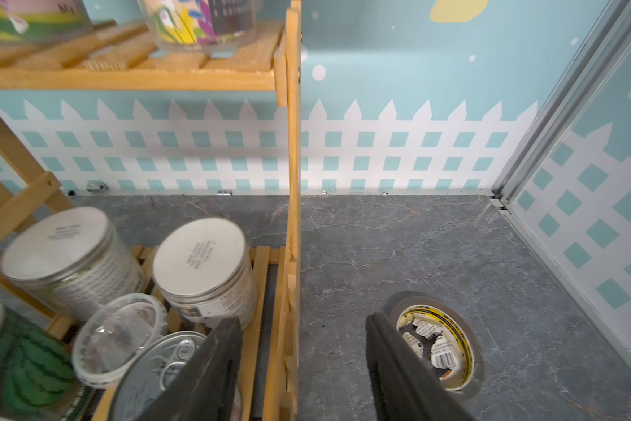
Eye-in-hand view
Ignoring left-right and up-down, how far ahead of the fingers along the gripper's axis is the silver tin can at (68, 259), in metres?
approx. 0.115 m
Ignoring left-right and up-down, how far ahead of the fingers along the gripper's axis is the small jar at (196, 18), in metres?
approx. 0.070 m
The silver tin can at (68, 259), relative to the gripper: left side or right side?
left
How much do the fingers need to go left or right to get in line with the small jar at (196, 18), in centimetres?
5.0 cm left
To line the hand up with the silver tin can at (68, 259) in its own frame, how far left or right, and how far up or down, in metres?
0.222 m left, 0.062 m down
